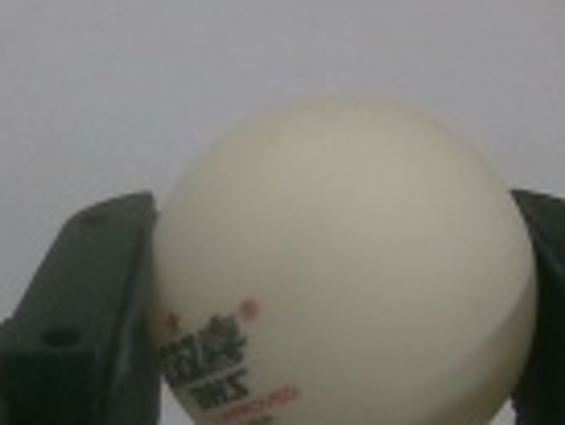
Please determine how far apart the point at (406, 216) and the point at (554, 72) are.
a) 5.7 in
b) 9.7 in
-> b) 9.7 in
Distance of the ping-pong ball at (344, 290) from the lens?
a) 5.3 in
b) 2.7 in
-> b) 2.7 in
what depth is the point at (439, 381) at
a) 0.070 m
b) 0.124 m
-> a) 0.070 m
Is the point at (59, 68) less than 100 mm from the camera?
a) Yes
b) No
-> b) No
